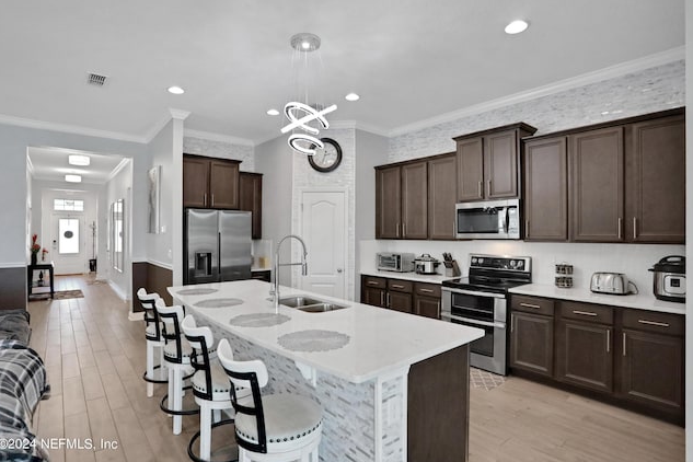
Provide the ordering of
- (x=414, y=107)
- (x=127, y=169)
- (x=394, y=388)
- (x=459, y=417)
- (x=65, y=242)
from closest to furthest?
1. (x=394, y=388)
2. (x=459, y=417)
3. (x=414, y=107)
4. (x=127, y=169)
5. (x=65, y=242)

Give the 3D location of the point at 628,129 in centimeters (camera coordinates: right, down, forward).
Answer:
(240, -86, 319)

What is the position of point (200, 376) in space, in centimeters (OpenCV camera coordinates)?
(-87, 86, 223)

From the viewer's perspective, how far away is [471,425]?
2.80 m

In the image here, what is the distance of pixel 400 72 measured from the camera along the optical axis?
11.9ft

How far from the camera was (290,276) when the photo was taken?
5.45m

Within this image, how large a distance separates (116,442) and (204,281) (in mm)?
2633

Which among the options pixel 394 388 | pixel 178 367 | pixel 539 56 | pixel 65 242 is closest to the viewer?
pixel 394 388

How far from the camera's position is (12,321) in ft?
10.2

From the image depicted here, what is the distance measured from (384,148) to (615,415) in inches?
163

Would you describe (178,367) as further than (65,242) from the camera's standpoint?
No

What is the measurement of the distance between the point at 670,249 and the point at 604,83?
5.37ft

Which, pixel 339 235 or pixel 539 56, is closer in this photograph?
pixel 539 56

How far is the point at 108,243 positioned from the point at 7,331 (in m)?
8.47

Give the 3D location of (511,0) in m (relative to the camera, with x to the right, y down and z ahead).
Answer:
(1.09, -1.52, 2.47)

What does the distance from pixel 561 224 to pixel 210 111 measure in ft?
13.9

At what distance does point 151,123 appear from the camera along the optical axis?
5.25 metres

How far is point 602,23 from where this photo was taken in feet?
8.94

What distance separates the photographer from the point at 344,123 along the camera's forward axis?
5.18m

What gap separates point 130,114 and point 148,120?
283mm

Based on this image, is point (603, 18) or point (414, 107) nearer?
point (603, 18)

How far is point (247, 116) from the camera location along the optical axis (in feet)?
16.4

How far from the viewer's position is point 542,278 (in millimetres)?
4031
